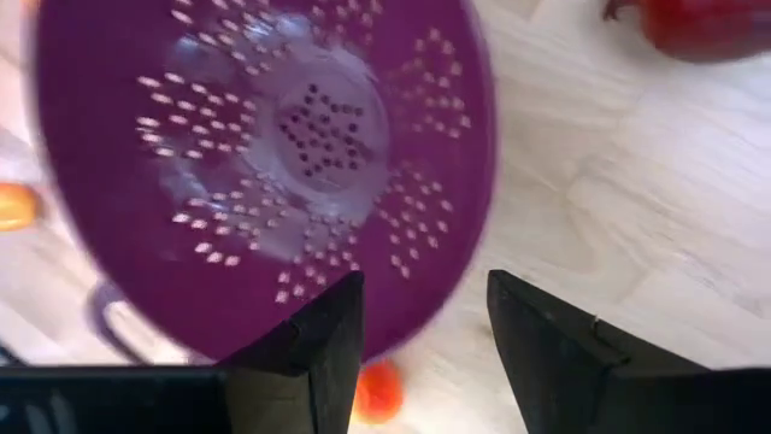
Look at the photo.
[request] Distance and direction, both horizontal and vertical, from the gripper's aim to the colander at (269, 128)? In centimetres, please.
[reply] Left: 6.2 cm, up: 3.3 cm
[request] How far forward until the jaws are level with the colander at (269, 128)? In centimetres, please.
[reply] 7.8 cm
